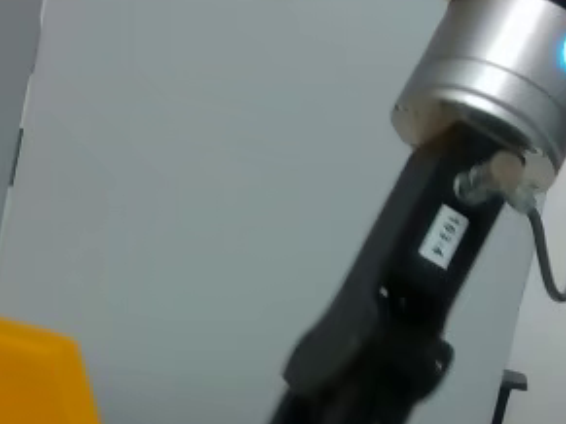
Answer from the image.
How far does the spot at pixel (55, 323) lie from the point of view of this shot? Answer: Approximately 891 mm
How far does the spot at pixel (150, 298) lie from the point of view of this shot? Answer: Approximately 894 mm
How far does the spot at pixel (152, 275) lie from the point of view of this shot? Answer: Approximately 893 mm
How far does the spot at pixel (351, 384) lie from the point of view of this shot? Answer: Approximately 429 mm
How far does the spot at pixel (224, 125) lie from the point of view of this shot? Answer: Approximately 888 mm
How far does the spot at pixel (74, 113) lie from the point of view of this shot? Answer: Approximately 886 mm
